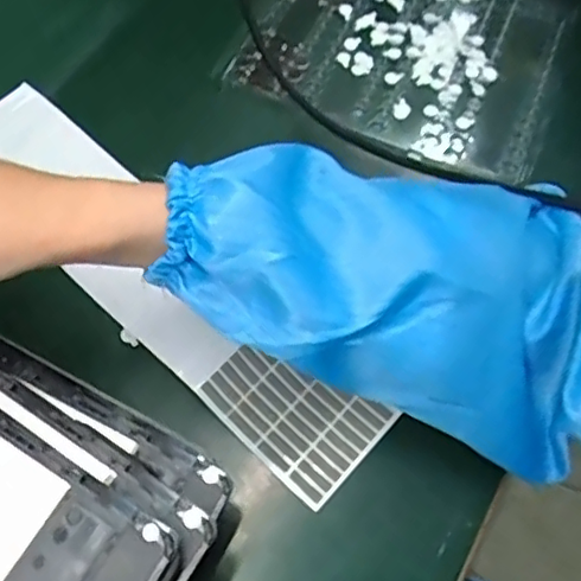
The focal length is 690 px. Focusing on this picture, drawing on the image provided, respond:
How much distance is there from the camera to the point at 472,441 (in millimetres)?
324

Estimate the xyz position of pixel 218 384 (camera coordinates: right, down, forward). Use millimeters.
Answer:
(-37, 49, 358)

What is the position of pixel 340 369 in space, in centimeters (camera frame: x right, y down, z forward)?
(2.2, 3.4, 30.3)

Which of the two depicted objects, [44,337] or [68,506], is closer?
[68,506]

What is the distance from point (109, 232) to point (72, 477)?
92 mm

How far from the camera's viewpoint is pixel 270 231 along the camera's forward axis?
0.267m

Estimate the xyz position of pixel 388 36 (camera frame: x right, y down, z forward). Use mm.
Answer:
(68, -175, 470)

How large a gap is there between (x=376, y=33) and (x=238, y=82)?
0.104 m

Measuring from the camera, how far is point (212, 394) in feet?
1.171

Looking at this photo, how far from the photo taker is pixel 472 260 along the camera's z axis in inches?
11.20

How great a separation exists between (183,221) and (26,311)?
0.515ft

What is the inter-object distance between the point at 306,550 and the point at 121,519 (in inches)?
4.83

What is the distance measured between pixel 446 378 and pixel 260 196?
11.3cm

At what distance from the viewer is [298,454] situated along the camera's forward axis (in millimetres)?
355

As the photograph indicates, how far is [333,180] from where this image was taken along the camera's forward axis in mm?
299

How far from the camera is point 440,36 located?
47.0cm

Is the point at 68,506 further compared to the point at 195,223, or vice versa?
the point at 195,223

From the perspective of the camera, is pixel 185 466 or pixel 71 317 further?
pixel 71 317

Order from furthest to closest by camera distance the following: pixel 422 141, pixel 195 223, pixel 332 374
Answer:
1. pixel 422 141
2. pixel 332 374
3. pixel 195 223

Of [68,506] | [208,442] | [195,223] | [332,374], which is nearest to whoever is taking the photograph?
[68,506]

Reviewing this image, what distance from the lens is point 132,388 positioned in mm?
365

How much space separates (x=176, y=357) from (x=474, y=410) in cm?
15.3

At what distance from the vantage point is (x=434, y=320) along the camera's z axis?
0.944 feet
